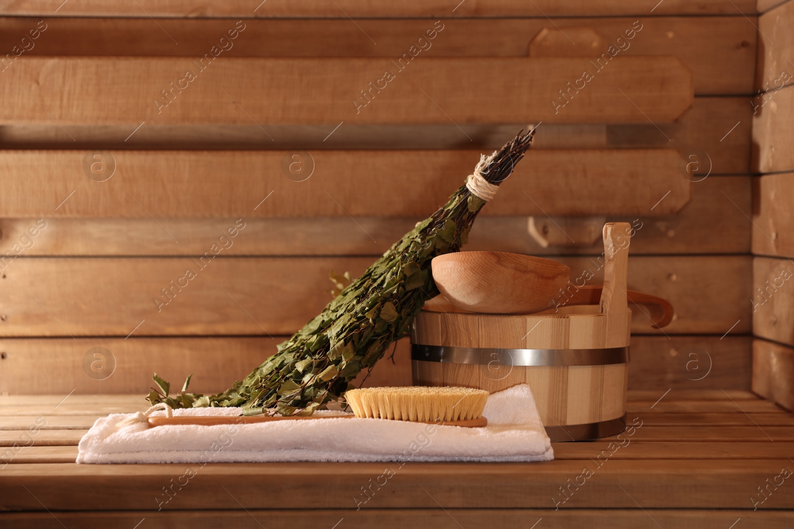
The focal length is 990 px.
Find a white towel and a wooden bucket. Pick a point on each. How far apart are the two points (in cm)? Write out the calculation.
White towel: pixel (327, 440), depth ≈ 115.4 cm
Wooden bucket: pixel (540, 351), depth ≈ 121.5 cm
Offset across the image ≈ 27.4 cm
Depth offset = 121.5 - 115.4 = 6.1 cm
Distance = sqrt(offset across the image^2 + depth offset^2) = sqrt(27.4^2 + 6.1^2) = 28.1 cm
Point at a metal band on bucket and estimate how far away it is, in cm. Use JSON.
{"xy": [518, 356], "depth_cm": 122.1}
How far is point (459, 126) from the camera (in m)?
1.583
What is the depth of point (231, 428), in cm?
116.6
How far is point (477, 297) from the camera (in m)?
1.216
